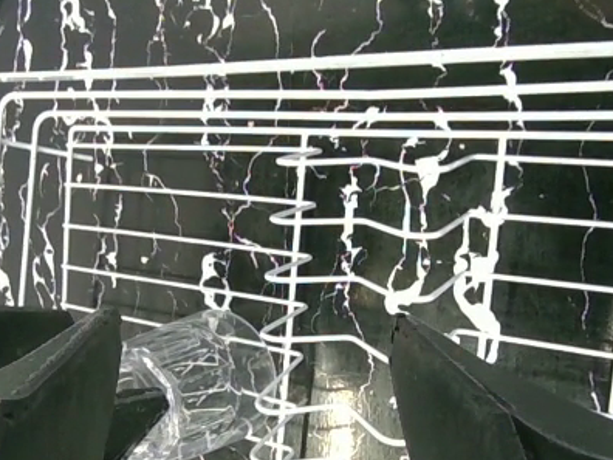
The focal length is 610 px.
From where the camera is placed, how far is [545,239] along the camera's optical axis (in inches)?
12.92

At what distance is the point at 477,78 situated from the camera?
345mm

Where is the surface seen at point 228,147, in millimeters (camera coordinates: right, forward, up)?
(-52, 403, 54)

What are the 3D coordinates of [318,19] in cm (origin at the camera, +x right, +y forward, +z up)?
(0.7, 38.5, 13.1)

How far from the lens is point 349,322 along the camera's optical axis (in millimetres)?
370

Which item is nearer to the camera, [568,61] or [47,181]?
[568,61]

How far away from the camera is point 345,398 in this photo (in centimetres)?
36.9

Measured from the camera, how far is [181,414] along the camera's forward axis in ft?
0.970

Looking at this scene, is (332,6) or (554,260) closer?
(554,260)

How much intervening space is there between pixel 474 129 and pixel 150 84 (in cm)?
23.1

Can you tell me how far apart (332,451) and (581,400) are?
14.4 cm

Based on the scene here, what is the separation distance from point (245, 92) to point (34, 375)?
0.325 m

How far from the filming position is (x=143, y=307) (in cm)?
43.3

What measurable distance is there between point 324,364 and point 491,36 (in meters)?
0.212

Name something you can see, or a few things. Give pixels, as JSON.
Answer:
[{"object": "glass cup", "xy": [198, 375]}, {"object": "rack", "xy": [376, 65]}]

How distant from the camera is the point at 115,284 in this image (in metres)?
0.444

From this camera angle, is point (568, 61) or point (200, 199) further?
point (200, 199)

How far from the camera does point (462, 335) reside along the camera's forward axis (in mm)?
344
